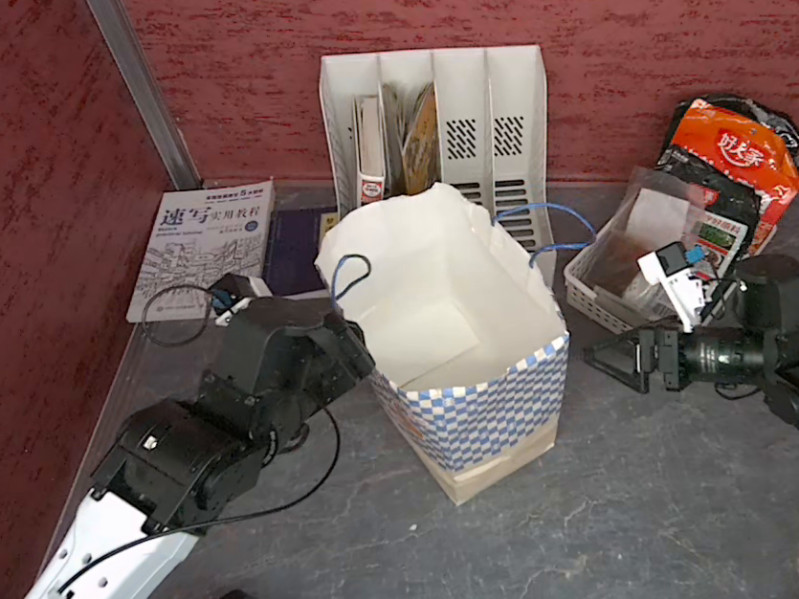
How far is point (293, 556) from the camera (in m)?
0.837
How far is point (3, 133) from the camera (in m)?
0.798
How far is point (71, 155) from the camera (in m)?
0.933
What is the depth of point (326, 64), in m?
1.030
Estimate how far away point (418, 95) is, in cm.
102.8
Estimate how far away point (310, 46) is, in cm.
105.3
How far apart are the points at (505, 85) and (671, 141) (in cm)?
27.0
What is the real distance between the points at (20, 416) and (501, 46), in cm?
80.3
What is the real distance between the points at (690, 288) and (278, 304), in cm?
41.0
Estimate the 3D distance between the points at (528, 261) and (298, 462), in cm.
42.2
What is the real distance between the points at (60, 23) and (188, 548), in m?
0.764
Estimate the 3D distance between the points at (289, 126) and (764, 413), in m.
0.870
